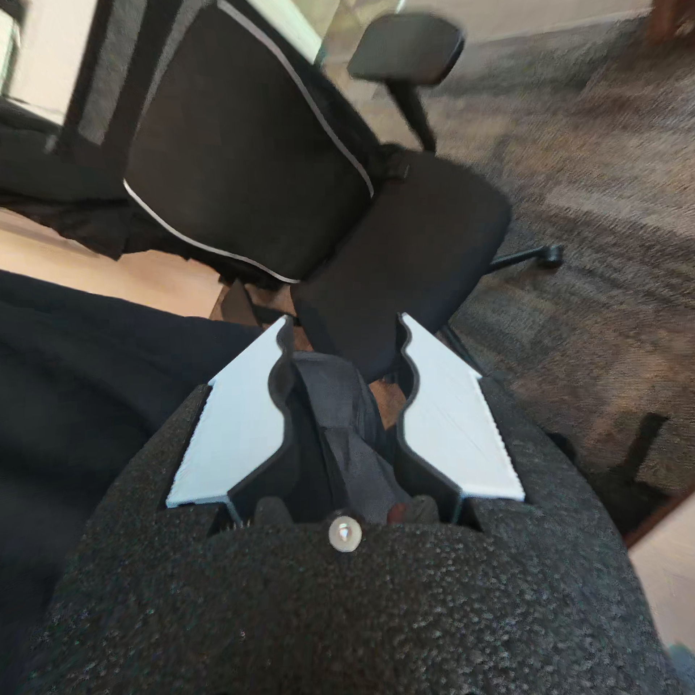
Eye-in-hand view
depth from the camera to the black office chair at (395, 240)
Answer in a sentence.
The black office chair at (395, 240) is at a depth of 65.9 cm.
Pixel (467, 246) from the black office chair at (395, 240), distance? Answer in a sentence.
The black office chair at (395, 240) lies at a distance from pixel (467, 246) of about 16.9 cm.
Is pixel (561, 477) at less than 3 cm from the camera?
no
